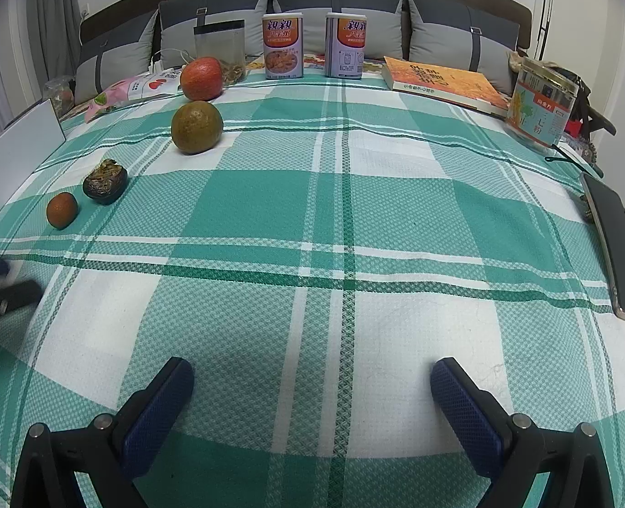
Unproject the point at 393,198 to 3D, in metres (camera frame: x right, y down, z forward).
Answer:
(0.053, -0.037, 0.177)

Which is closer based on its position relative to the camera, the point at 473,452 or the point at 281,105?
the point at 473,452

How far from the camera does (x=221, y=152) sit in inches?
8.75

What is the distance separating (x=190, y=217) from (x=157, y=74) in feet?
1.548

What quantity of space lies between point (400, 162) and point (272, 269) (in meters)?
0.139

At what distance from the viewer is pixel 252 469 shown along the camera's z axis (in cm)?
7.8

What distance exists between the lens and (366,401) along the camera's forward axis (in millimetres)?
96

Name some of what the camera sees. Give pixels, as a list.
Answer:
- small orange fruit (62, 210)

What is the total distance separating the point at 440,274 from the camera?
0.449 ft

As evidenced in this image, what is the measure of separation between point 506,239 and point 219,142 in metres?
0.247

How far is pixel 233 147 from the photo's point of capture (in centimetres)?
22.6

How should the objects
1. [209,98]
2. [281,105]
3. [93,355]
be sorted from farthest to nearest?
[209,98]
[281,105]
[93,355]

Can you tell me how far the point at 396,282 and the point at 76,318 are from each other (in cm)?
17.9

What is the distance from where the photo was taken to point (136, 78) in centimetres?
38.9

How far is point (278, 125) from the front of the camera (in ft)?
0.838

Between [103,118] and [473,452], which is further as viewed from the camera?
[103,118]

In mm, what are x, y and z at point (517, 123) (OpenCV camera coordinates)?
(281, -189, 281)

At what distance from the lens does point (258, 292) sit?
5.13 inches
